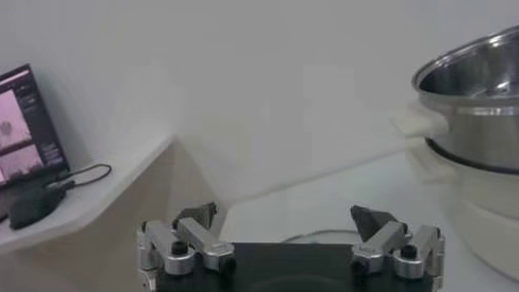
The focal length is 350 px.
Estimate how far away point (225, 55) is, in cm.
72.1
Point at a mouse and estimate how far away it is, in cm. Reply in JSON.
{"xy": [35, 204], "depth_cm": 51.6}
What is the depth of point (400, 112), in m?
0.410
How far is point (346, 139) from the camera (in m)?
0.748
